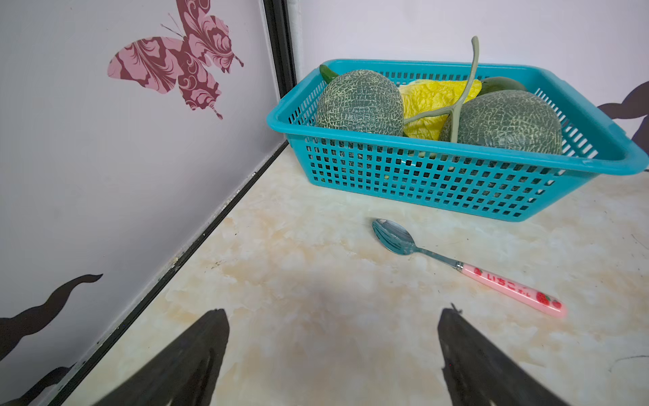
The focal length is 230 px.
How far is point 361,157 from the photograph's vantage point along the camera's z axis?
0.261 metres

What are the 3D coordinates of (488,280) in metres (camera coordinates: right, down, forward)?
(0.150, 0.075, 0.211)

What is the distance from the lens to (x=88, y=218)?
0.221m

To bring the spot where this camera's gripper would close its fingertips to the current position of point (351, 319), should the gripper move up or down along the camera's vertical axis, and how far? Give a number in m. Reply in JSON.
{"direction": "down", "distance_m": 0.052}

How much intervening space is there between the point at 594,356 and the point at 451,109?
0.227m

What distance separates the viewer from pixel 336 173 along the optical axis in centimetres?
29.3

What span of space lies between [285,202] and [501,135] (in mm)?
246

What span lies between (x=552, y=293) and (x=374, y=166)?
19.8cm

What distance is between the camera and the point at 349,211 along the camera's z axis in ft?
0.942

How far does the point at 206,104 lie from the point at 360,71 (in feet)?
0.704

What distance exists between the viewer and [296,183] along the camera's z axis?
333 millimetres

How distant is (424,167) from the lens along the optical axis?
23.9 centimetres

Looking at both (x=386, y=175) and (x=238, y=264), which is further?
(x=386, y=175)

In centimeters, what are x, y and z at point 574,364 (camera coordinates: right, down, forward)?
(18.6, 12.0, 17.0)

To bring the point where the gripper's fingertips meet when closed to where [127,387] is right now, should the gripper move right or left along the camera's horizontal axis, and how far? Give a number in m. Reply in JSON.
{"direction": "left", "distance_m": 0.052}

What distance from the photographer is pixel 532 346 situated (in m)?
0.179

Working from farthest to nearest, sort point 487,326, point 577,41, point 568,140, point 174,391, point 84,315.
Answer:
point 577,41 → point 568,140 → point 84,315 → point 487,326 → point 174,391

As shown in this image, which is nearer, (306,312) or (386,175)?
(306,312)

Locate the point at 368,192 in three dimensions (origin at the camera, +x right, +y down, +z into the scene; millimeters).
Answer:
(55, -3, 300)

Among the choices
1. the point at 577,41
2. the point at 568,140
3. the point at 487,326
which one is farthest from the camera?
the point at 577,41

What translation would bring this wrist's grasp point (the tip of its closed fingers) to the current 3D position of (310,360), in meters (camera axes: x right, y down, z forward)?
(-0.013, 0.072, 0.084)

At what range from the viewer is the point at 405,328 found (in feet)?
0.630

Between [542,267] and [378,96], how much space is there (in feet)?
0.759

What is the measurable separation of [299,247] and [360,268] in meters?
0.070

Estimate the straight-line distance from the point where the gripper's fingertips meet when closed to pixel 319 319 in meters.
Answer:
0.117

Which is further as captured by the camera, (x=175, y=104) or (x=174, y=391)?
(x=175, y=104)

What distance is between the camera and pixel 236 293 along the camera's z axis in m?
0.220
